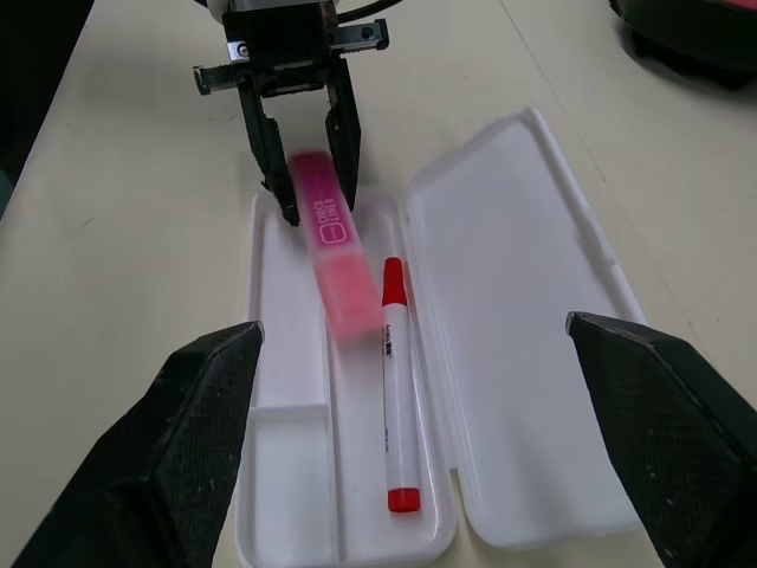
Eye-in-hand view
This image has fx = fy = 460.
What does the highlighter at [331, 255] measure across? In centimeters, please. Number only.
2.6
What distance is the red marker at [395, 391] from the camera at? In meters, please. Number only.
0.219
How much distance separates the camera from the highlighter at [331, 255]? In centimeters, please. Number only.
23.0
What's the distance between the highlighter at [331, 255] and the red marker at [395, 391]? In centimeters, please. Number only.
7.3
